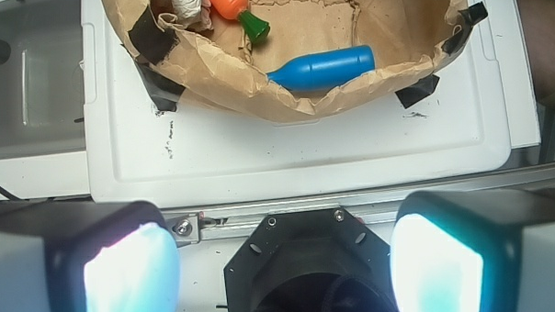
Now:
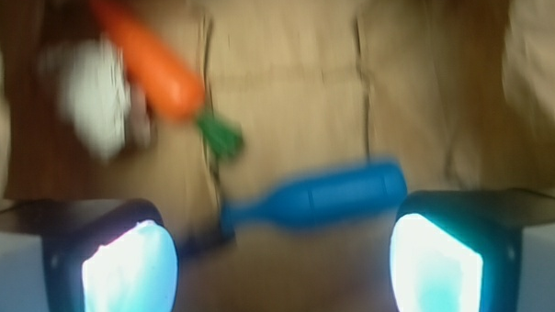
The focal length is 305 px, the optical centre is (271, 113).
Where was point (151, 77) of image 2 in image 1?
out of view
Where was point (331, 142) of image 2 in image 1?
[328, 47]
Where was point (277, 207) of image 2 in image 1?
[289, 75]
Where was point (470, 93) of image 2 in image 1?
[425, 13]
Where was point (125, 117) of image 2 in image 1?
[201, 4]
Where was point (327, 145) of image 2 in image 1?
[325, 48]
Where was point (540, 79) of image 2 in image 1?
out of view
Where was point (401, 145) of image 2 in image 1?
[377, 51]
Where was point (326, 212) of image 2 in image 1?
[320, 77]
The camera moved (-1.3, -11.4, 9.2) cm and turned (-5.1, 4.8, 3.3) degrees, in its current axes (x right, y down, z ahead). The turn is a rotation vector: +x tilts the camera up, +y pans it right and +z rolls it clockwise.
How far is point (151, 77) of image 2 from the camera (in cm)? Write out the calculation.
Same point in image 1: out of view, so can't triangulate
Depth ≈ 17.1 cm
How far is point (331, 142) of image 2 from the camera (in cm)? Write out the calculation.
Same point in image 1: (328, 47)
Lens distortion: small
With the camera's turn undone = (328, 47) rotated by (5.1, -4.8, -3.3) degrees = (298, 16)
Parallax in y = 16 − 142 = -126 px
Pixels from centre = 16 − 113 = -97 px
Depth = (focal length × move down − pixels from centre × move ahead) / parallax = (305 × (-11.4) − (-97) × 9.2) / (-126) = (-3477 − (-892.4)) / (-126) = -2584.6 / (-126) = 20.5 cm
